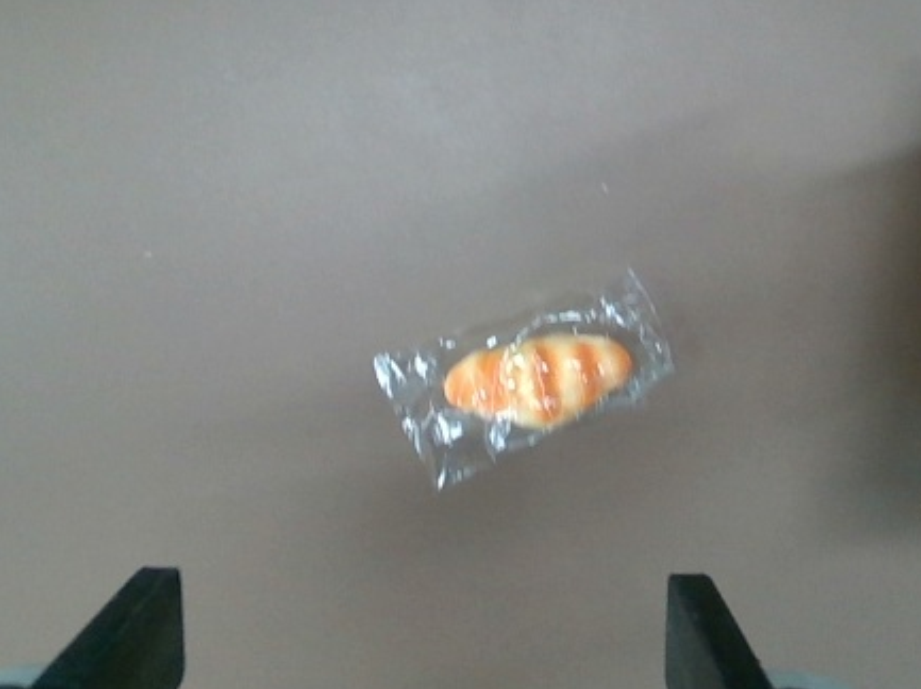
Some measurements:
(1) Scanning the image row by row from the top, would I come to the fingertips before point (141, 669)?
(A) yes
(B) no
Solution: A
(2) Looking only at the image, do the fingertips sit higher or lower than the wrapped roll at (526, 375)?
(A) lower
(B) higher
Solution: A
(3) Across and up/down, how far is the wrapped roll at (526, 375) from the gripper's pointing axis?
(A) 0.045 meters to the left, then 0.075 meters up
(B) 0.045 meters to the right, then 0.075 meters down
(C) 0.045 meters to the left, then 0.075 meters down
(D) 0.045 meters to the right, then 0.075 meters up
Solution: B
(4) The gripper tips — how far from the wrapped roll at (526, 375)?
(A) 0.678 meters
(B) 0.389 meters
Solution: B
